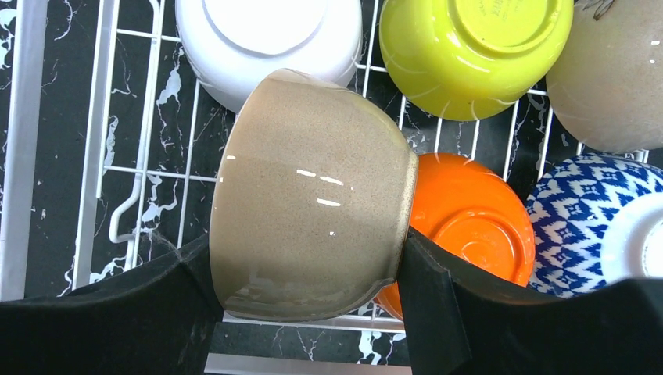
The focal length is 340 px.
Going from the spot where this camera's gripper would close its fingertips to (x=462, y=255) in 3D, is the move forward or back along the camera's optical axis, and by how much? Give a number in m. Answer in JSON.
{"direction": "forward", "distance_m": 0.027}

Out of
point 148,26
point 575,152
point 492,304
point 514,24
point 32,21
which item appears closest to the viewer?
point 492,304

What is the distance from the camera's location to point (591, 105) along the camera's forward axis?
0.207 m

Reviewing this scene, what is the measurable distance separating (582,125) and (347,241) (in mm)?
203

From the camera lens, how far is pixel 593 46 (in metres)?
0.198

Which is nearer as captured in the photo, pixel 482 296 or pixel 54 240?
pixel 482 296

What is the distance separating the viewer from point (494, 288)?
7.5 cm

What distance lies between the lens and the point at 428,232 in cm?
17.8

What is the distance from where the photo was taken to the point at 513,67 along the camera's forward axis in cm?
18.0

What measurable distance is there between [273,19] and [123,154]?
0.167m

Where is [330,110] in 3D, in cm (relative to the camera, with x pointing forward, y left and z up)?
(11.5, 0.1, 2.7)

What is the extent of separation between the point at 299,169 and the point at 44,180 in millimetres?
250

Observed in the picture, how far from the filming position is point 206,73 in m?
0.179

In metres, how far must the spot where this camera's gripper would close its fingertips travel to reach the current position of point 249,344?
0.172

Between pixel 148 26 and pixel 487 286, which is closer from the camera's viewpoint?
pixel 487 286

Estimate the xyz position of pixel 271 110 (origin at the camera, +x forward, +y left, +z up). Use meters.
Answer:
(0.109, 0.019, 0.026)

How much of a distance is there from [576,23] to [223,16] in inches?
8.22

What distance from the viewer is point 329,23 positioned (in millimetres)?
172

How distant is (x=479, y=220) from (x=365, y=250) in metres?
0.094

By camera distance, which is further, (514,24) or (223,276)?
(514,24)

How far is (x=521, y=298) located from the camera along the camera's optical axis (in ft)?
0.215

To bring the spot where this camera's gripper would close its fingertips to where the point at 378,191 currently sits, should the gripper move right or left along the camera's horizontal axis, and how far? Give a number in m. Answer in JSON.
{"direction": "right", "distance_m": 0.023}

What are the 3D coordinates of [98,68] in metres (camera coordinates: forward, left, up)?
(0.196, 0.137, 0.072)

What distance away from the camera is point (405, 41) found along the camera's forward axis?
195 mm

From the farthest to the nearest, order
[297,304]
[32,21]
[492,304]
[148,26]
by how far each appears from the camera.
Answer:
[148,26]
[32,21]
[297,304]
[492,304]

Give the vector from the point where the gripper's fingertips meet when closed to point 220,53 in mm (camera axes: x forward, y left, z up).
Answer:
(19, 48, 86)

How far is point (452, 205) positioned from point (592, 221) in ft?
0.302
